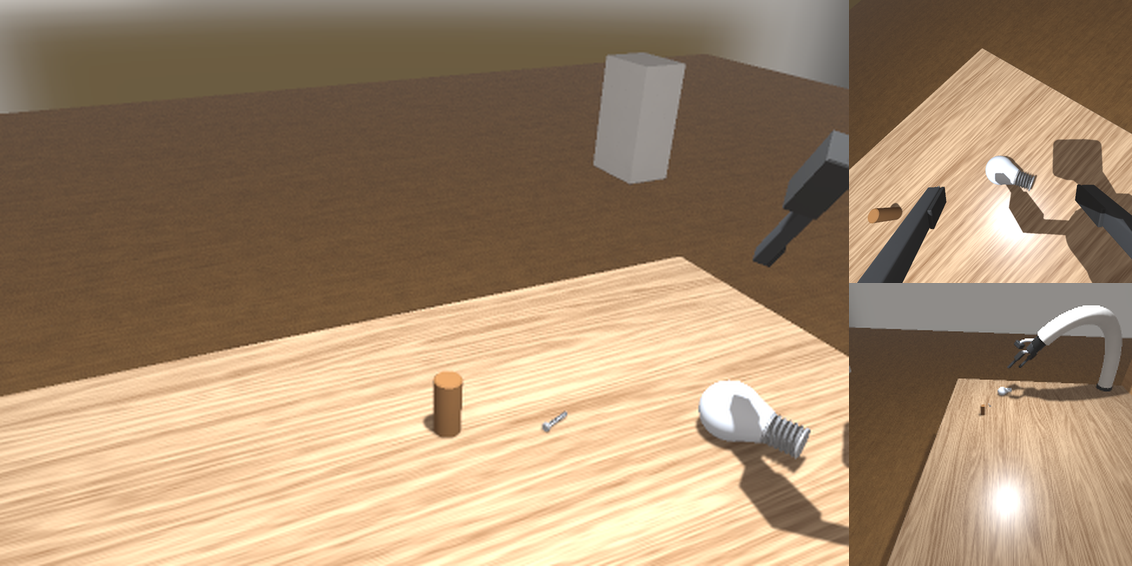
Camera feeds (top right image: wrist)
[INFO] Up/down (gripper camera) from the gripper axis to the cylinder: Down.
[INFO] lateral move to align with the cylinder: Left: 0.199 m.
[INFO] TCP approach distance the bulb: 0.121 m.
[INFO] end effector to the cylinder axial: 0.131 m.
